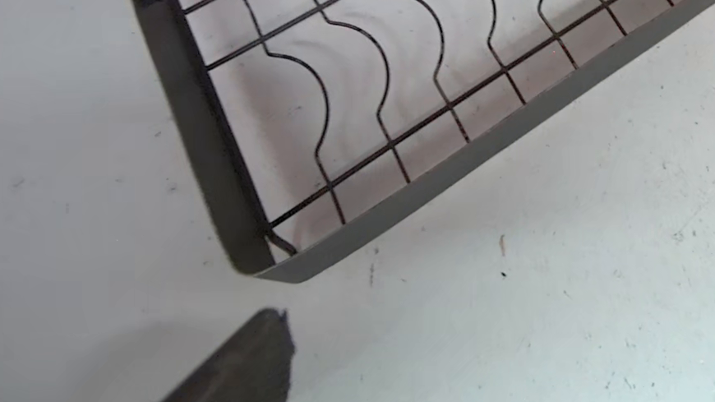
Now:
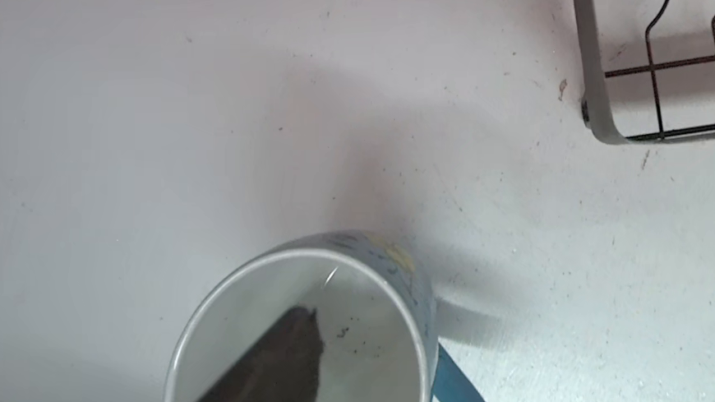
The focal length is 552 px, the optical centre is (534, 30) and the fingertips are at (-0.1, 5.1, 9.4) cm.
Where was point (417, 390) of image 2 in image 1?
out of view
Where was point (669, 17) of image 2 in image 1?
[334, 132]
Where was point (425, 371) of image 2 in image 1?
out of view
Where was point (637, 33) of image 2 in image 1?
[307, 161]
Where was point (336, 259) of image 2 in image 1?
out of view
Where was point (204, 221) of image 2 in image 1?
out of view
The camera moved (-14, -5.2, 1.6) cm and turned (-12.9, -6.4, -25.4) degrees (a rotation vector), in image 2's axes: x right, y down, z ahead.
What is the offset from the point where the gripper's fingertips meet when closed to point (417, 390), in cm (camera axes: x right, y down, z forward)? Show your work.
In image 1: out of view, so can't triangulate
Depth ≈ 17.6 cm
Right of the camera ≈ -3.7 cm
Down from the camera ≈ 10.7 cm
From the fingertips = (right, down, depth) - fingertips = (-3.7, 10.7, 17.6) - (-0.1, 5.1, 9.4) = (-3.6, 5.6, 8.2) cm
If I closed now, would that point be between the fingertips? no
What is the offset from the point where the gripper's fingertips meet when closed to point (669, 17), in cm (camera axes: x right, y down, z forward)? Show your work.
In image 1: (334, 132)
Lens distortion: small
With the camera's turn undone = (334, 132) rotated by (12.9, 6.4, 25.4) degrees = (403, -70)
Disparity in x = 403 - 669 = -266 px
Pixels from centre = 403 - 534 = -131 px
Depth = (focal length * move right - pixels from centre * move ahead) / disparity = (552 * (-14) - (-131) * 1.6) / (-266) = (-7728 - (-209.6)) / (-266) = -7518.4 / (-266) = 28.3 cm
Right of the camera = (x - centre x) * depth / focal length = (669 - 534) * 28.3 / 552 = 6.9 cm
Down from the camera = (y - centre y) * depth / focal length = (17 - 30) * 28.3 / 552 = -0.7 cm
From the fingertips = (right, down, depth) - fingertips = (6.9, -0.7, 28.3) - (-0.1, 5.1, 9.4) = (7.0, -5.8, 18.9) cm
If I closed now, would that point be between the fingertips? no
